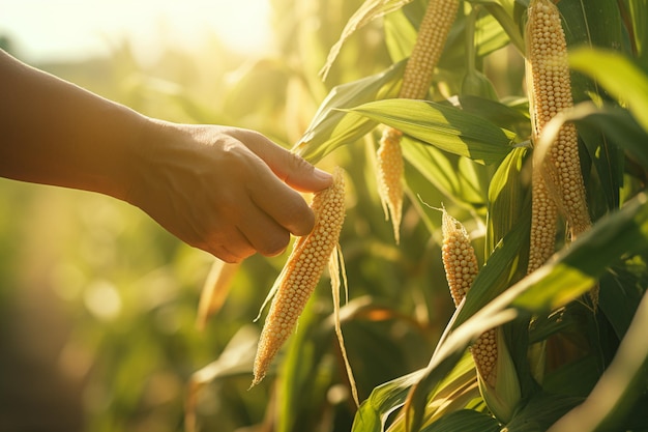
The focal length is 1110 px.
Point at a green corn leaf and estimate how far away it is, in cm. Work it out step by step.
Position in the image: (443, 126)
Edge pixels: (350, 110), (509, 147)
Span in the image = sqrt((509 - 350)^2 + (147 - 110)^2) = 163 px
Physical span: about 10.9 cm
Depth = focal length * physical span / span in the image = 1110 * 10.9 / 163 = 74.2 cm
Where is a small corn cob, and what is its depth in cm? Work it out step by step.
Position in the image: (301, 274)
Edge pixels: (254, 383), (341, 170)
Span in the image = sqrt((341 - 254)^2 + (383 - 170)^2) = 230 px
Physical span: about 15.4 cm
Depth = focal length * physical span / span in the image = 1110 * 15.4 / 230 = 74.3 cm
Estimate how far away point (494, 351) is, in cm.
70.9
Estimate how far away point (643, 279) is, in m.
0.771
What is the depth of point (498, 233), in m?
0.727
